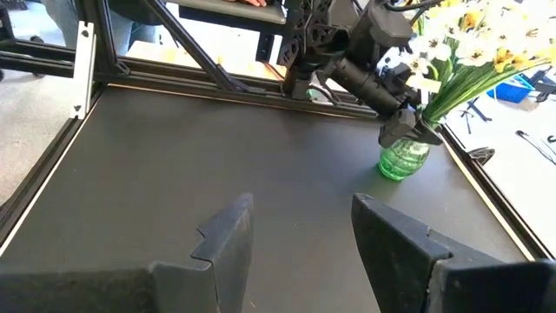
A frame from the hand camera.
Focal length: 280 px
[INFO] claw tip to the vase at (402,156) distance (cm): 41.7
